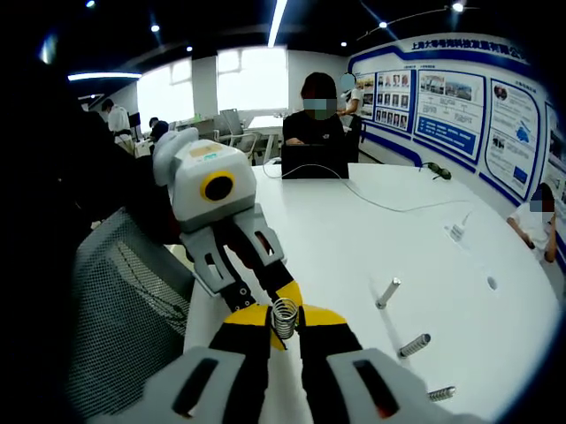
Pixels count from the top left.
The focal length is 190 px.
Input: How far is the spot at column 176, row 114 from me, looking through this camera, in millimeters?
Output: Approximately 3519 mm.
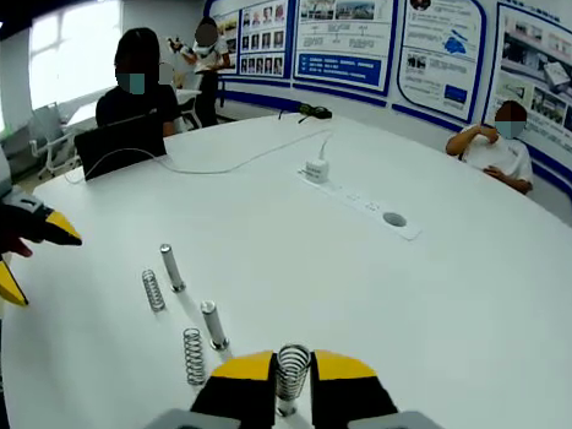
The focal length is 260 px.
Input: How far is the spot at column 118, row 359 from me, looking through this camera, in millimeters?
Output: Approximately 173 mm.
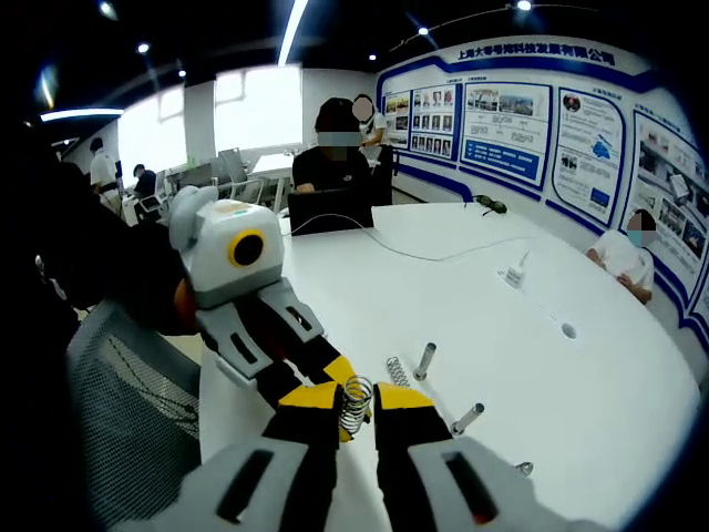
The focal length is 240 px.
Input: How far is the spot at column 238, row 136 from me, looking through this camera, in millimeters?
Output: Approximately 3389 mm.
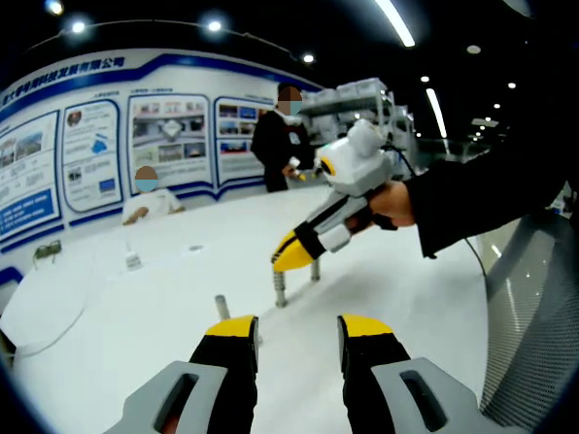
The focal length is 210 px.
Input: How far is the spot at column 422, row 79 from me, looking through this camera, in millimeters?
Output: Approximately 2908 mm.
